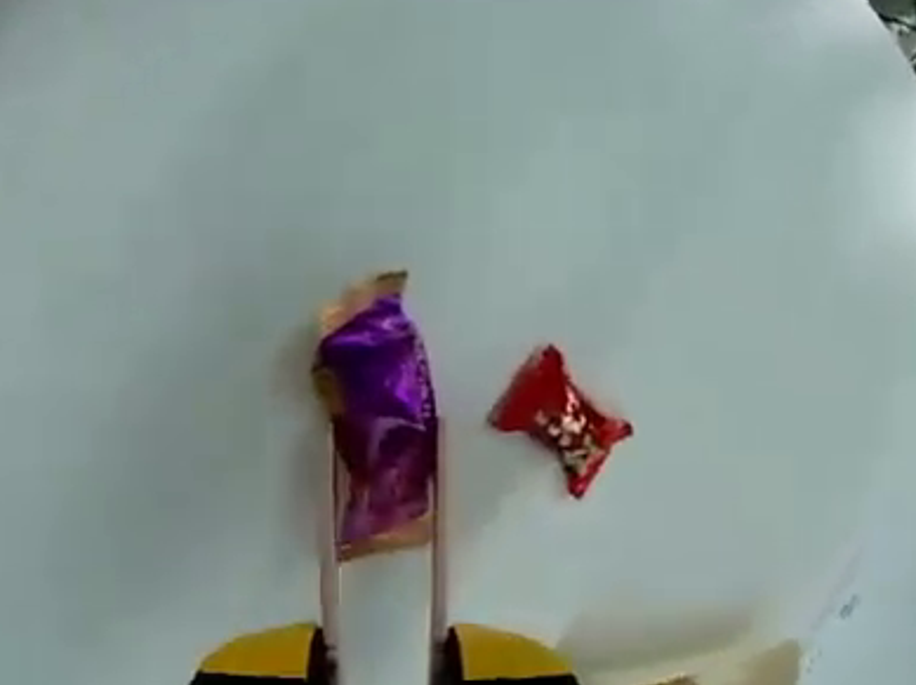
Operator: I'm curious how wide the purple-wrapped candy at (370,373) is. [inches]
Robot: 1.0 inches
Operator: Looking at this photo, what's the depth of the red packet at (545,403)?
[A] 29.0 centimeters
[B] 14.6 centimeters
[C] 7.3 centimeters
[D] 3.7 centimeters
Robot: [B]
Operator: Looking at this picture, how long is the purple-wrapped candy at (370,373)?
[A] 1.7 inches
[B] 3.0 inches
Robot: [B]
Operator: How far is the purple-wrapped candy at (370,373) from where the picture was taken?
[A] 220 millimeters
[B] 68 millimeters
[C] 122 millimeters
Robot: [C]
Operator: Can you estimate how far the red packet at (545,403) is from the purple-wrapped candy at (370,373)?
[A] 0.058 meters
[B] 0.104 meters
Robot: [A]
